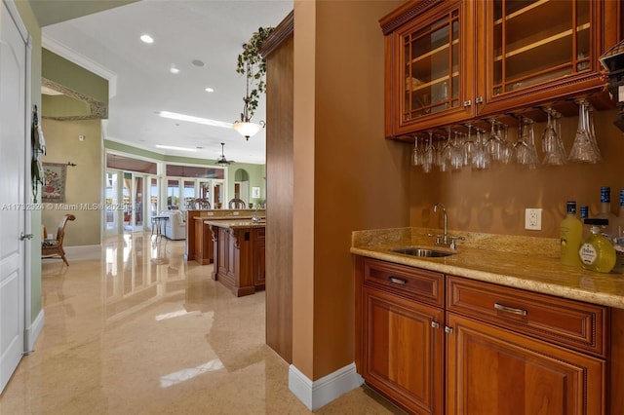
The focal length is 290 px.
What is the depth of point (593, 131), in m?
1.45
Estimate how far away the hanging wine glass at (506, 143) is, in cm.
172.3
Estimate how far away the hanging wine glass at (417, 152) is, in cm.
208.6
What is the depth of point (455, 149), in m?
1.89
